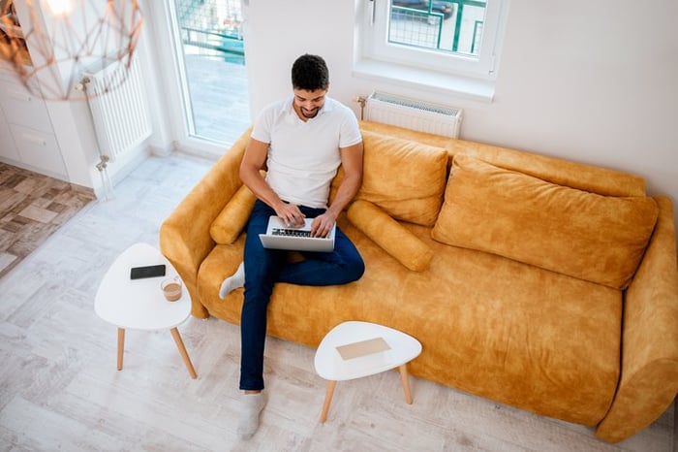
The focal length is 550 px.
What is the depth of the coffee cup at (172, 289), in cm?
215.6
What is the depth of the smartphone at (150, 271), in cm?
224.4
